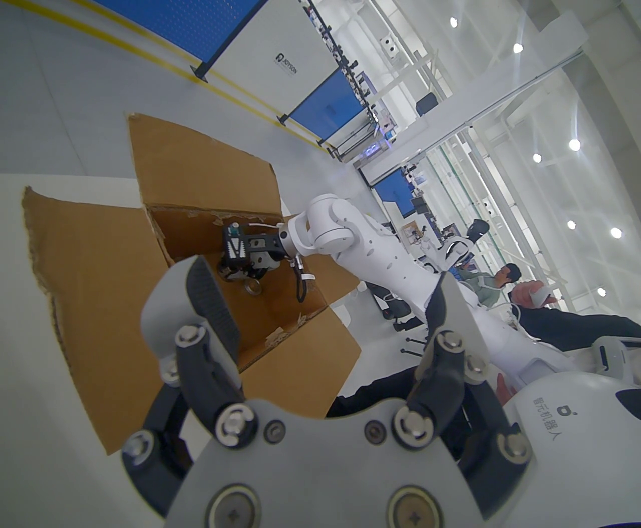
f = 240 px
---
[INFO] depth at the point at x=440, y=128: 417.2 cm
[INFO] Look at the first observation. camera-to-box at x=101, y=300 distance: 20.6 cm
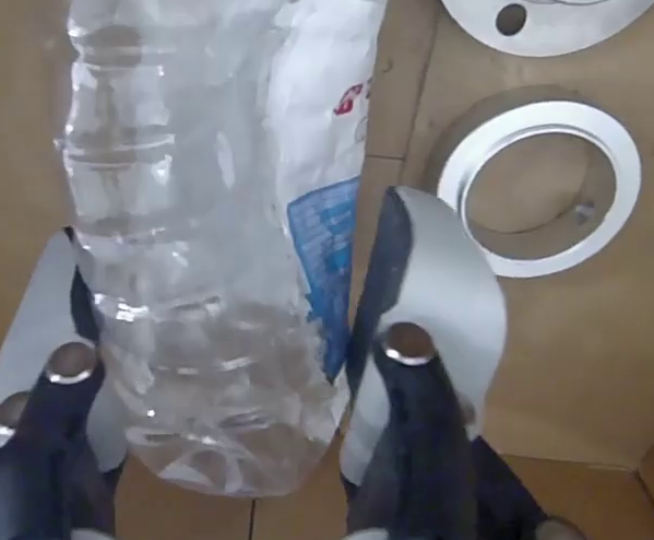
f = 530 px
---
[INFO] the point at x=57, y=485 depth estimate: 6.6 cm
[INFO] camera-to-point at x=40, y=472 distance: 6.7 cm
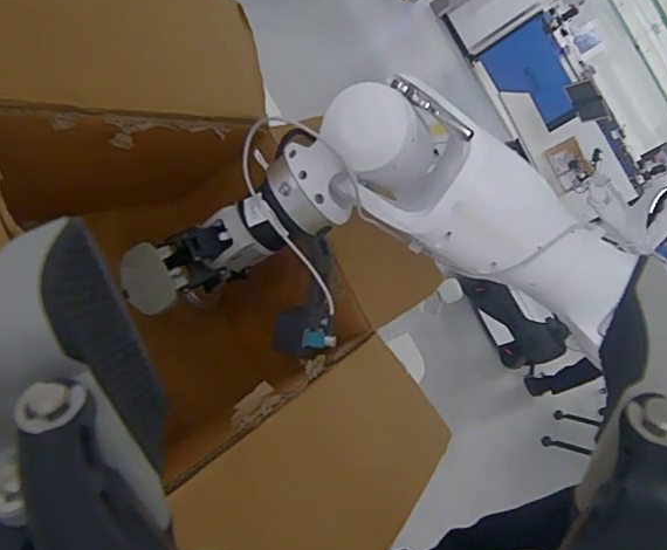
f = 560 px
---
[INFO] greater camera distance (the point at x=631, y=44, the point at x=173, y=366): The point at x=631, y=44
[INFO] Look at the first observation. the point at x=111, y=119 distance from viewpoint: 104.0 cm
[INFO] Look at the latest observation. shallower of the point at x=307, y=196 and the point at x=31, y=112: The point at x=31, y=112
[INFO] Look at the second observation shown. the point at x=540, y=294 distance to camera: 17.5 cm
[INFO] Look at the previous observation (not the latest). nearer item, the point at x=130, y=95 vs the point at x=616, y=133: The point at x=130, y=95
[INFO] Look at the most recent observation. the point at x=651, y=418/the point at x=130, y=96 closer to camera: The point at x=651, y=418
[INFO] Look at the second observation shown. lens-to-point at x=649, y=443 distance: 21.7 cm
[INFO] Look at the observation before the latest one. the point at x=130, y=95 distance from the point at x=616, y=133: 12.4 cm
